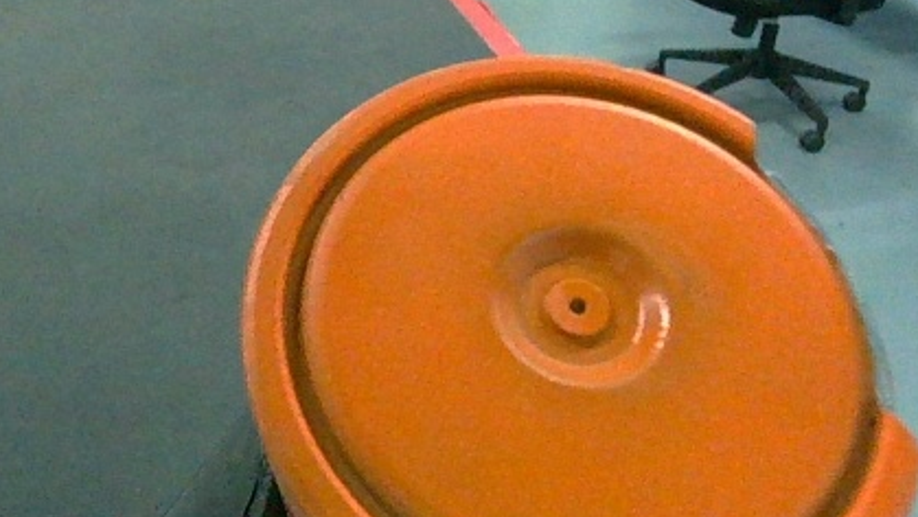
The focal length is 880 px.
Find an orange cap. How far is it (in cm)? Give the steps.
Location: (559, 364)
Edges: (287, 496), (832, 261)
Size in the image = sqrt((832 - 287)**2 + (496 - 261)**2) = 594 px
Actual size ~ 4.4 cm
Depth = focal length * actual size / size in the image = 880 * 4.4 / 594 = 6.5 cm
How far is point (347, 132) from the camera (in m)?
0.069
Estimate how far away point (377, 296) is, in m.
0.065
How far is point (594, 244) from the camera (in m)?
0.065
